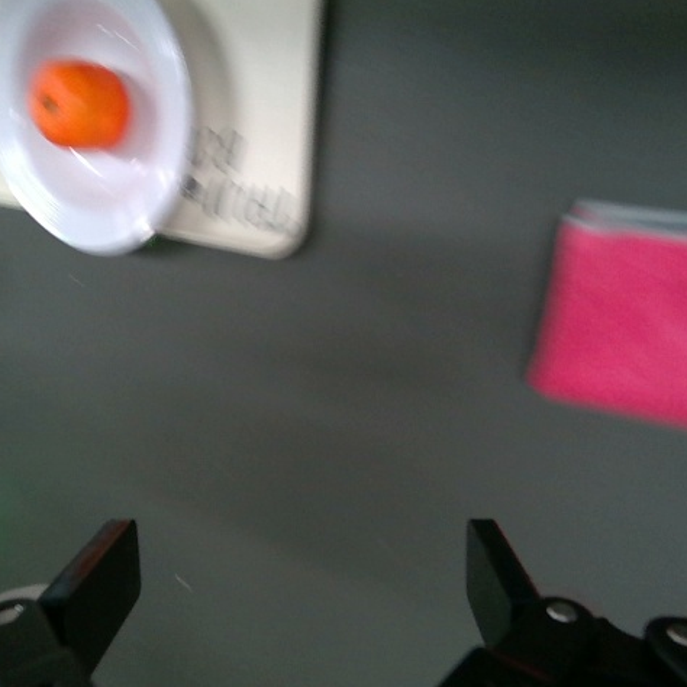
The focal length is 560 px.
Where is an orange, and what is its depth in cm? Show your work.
Position in the image: (80, 106)
Endpoints: (27, 102), (131, 109)
Span in the image = sqrt((131 - 27)^2 + (109 - 102)^2) = 104 px
Actual span ≈ 7.7 cm
Depth = focal length * actual span / span in the image = 560 * 7.7 / 104 = 41.5 cm
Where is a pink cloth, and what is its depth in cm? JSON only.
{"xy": [661, 335], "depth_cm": 32.3}
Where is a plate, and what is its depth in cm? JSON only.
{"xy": [115, 193], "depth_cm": 48.0}
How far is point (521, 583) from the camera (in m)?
0.117
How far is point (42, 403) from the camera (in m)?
0.619
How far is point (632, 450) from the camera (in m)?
0.366
